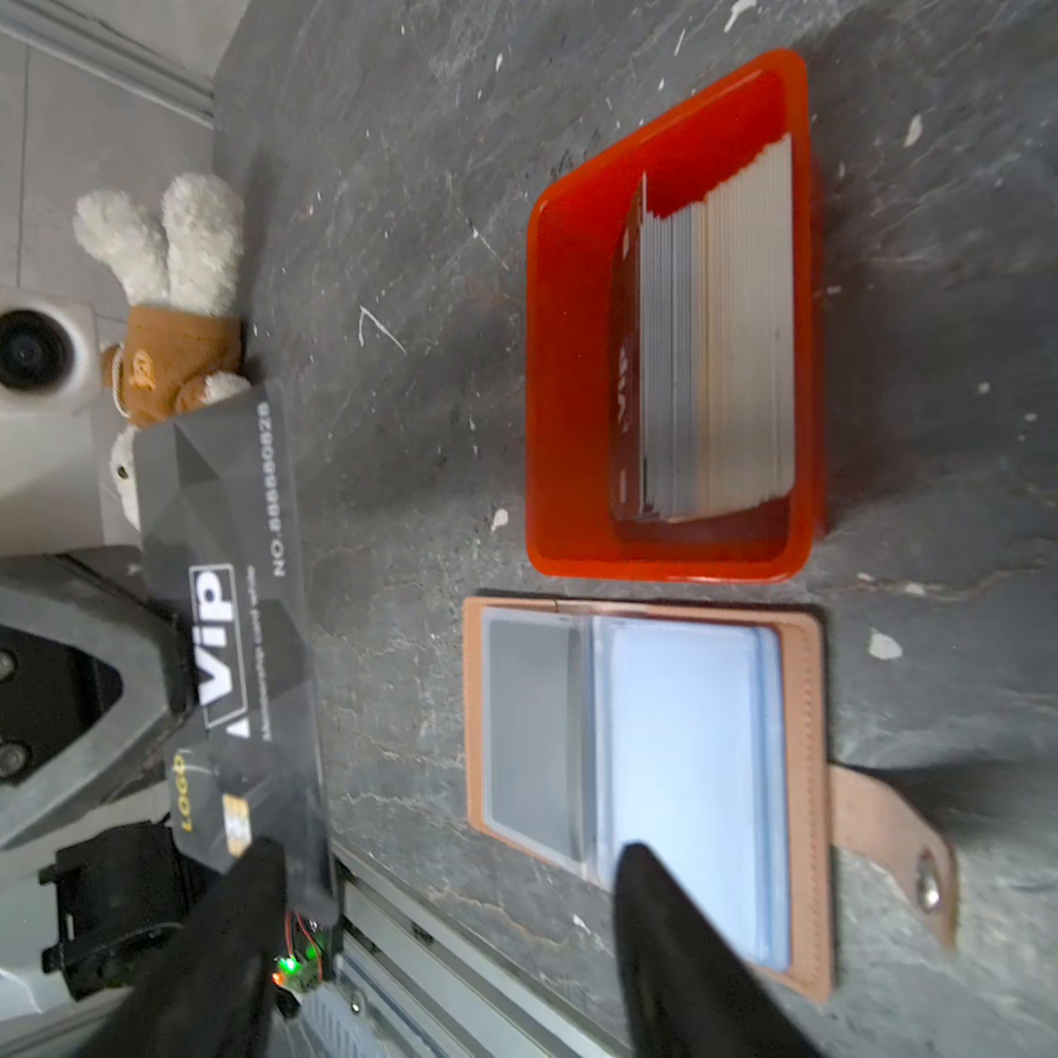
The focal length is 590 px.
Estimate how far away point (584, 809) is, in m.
0.233
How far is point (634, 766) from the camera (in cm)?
21.7
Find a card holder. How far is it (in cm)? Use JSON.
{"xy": [543, 806], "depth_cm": 24.8}
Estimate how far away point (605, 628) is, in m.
0.231
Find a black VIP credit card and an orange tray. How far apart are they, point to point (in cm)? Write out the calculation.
Black VIP credit card: at (214, 479), depth ≈ 11.0 cm
Orange tray: at (713, 134), depth ≈ 17.4 cm
Gap across the image ≈ 15.7 cm
Depth gap = 17.4 - 11.0 = 6.4 cm
Total distance = √(gap across the image² + depth gap²) = √(15.7² + 6.4²) = 17.0 cm
